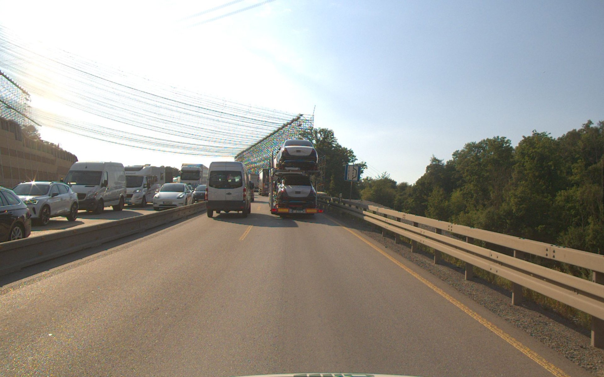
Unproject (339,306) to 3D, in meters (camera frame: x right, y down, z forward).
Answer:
(0.43, 1.51, 6.64)

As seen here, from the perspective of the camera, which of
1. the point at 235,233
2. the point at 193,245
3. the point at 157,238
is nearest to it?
the point at 193,245

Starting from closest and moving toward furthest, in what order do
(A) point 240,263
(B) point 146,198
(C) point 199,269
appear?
1. (C) point 199,269
2. (A) point 240,263
3. (B) point 146,198

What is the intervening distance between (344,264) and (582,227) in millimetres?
75756

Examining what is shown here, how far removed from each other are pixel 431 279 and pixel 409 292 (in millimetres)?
1288

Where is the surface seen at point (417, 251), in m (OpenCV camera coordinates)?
(2.86, 1.62, 13.10)

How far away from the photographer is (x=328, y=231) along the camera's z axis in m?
18.1

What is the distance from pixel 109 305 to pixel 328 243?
27.3ft

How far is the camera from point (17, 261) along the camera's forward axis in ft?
29.5

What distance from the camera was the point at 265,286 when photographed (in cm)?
777

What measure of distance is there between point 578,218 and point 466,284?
7860 cm

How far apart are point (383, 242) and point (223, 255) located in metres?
5.37

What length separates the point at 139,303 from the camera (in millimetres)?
6631

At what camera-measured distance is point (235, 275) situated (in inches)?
341

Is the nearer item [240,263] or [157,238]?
[240,263]

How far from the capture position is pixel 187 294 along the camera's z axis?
713 centimetres

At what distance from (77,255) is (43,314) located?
5.32 metres

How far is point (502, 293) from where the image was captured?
7.85 meters

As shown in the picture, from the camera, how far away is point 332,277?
8647 millimetres

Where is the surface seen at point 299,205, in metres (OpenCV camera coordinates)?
(-0.39, 1.00, 25.94)

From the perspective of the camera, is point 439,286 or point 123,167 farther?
point 123,167

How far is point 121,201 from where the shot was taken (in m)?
29.3

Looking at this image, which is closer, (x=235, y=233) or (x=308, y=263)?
(x=308, y=263)
